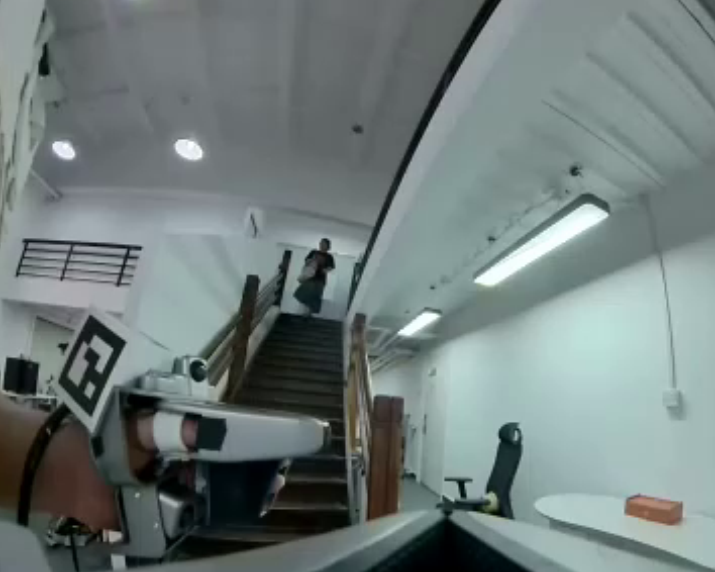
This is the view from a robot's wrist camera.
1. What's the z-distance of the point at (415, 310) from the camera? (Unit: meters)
4.33 m.
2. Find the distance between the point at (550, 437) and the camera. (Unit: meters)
1.75 m.
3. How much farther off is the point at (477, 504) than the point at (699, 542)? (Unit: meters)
1.16 m.
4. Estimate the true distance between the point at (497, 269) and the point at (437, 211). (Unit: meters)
0.62 m.
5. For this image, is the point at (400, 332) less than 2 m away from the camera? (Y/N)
N.
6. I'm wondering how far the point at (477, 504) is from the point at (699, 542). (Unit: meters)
1.36 m.
